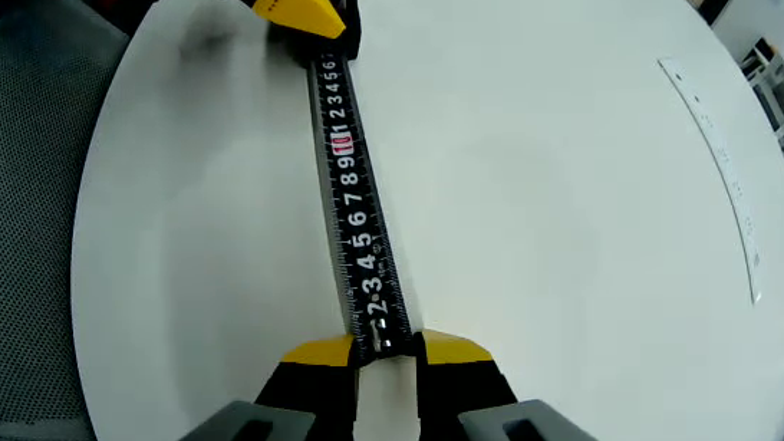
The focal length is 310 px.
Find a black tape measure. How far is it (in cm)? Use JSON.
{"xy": [362, 254], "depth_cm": 12.3}
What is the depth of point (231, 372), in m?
0.117
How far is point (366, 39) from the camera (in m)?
0.198
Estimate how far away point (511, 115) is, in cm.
17.2
